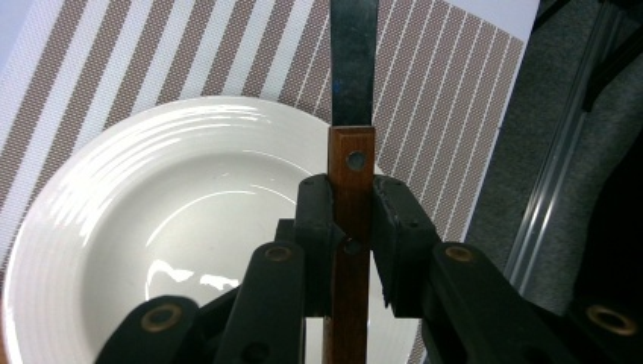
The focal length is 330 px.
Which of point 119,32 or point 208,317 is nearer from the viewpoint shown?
point 208,317

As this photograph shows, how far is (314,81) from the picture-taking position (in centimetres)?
21.4

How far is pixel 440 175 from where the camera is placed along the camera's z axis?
22.9 cm

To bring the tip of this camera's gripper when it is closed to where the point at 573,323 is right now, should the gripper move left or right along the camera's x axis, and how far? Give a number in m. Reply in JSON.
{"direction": "right", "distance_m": 0.034}

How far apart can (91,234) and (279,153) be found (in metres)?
0.105

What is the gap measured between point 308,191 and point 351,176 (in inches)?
0.47

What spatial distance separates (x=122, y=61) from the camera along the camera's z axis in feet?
0.646

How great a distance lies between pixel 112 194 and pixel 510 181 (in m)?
1.081

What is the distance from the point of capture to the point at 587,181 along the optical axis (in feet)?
3.238

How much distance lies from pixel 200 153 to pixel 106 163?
4.5cm

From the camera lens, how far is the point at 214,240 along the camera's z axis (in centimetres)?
19.7

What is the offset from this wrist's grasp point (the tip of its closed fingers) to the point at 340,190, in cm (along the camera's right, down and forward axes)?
(-0.4, -0.4, -2.3)

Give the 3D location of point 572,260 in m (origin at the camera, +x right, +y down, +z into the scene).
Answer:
(0.744, 0.233, 0.967)

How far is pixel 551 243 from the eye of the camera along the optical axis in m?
0.973

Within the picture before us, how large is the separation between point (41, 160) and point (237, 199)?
0.115 metres

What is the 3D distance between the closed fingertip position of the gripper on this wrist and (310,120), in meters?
0.079

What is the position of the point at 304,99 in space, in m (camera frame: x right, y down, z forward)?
(-0.011, -0.053, 0.213)

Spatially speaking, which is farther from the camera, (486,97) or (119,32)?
(486,97)

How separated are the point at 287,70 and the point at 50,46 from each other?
0.453ft

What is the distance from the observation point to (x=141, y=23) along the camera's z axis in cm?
19.8

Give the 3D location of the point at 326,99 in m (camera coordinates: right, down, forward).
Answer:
(0.004, -0.053, 0.215)

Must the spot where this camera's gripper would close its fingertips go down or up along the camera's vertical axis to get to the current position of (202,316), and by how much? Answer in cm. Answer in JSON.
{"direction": "down", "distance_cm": 1.8}

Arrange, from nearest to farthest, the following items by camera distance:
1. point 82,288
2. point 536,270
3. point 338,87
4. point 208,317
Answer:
point 208,317 → point 338,87 → point 82,288 → point 536,270

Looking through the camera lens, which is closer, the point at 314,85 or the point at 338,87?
the point at 338,87

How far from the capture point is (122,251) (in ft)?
0.594

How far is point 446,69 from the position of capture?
228mm

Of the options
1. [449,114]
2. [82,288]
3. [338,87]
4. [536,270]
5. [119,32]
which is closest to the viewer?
[338,87]
